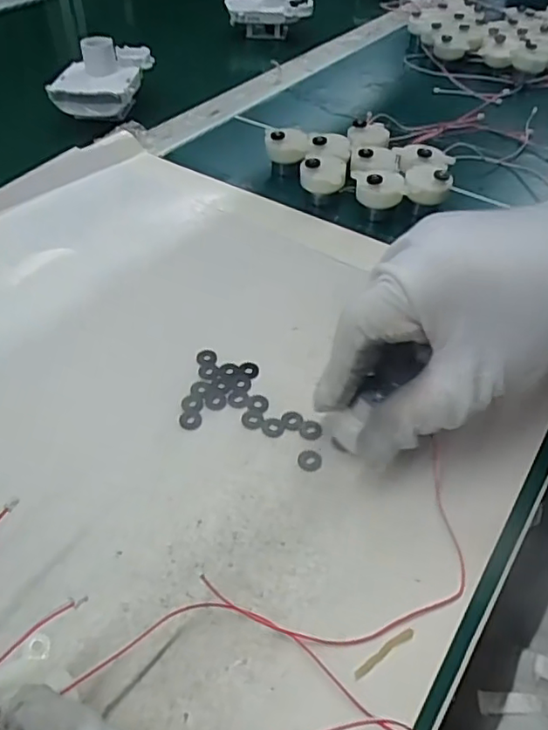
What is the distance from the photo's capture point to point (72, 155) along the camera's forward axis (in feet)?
1.402

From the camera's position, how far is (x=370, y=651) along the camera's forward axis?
21.2cm

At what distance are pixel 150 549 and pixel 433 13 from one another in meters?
0.647

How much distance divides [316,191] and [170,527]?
0.261m

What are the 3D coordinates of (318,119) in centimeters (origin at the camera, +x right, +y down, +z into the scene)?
(4.0, -22.2, 51.9)

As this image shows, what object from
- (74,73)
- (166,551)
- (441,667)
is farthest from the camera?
(74,73)

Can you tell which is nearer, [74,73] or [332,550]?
[332,550]

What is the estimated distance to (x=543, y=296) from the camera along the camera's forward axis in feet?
0.732

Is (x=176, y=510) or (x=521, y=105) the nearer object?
(x=176, y=510)

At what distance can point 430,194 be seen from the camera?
0.391 m

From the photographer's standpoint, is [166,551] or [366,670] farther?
[166,551]

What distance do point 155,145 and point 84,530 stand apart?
0.339 metres

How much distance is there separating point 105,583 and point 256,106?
0.436m

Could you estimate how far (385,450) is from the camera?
9.50 inches

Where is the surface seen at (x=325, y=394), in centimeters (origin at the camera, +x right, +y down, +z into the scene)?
(2.3, 1.3, 25.9)

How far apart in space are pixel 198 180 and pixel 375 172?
0.134 meters

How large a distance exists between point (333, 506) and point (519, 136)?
398 millimetres

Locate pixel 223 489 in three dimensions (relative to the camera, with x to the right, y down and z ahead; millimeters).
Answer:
(-22, 55, 255)

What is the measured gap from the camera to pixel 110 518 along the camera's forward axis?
0.798 feet

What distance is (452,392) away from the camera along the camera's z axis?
9.04 inches

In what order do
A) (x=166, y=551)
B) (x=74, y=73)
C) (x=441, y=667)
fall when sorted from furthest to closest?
(x=74, y=73), (x=166, y=551), (x=441, y=667)

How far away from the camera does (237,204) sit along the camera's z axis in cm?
42.8

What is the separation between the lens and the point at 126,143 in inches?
17.76
